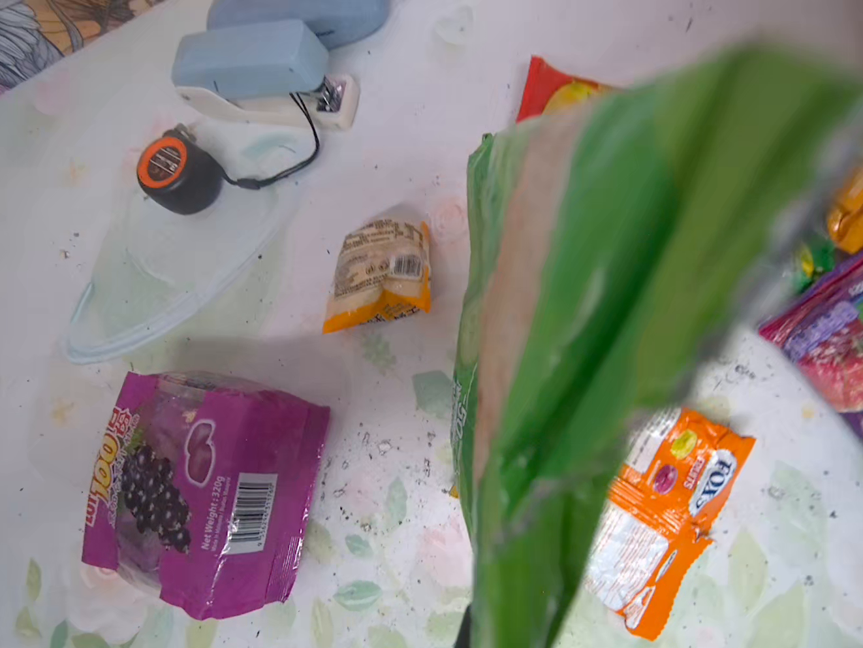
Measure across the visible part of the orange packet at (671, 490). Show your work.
Real size ≈ 12.5 cm
Edges: (617, 611), (704, 418)
Apparent size = sqrt((704 - 617)^2 + (611 - 418)^2) = 212 px
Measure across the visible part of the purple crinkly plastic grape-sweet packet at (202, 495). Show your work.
Real size ≈ 15.6 cm
Edges: (93, 472), (306, 518)
Apparent size = sqrt((306 - 93)^2 + (518 - 472)^2) = 218 px
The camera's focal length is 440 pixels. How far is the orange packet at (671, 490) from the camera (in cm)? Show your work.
Depth = focal length * real size / apparent size = 440 * 12.5 / 212 = 25.9 cm
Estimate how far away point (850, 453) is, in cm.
27.4
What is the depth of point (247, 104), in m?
0.372
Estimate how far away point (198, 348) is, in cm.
37.4
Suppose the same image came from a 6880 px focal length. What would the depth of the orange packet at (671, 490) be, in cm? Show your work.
Depth = focal length * real size / apparent size = 6880 * 12.5 / 212 = 405.7 cm
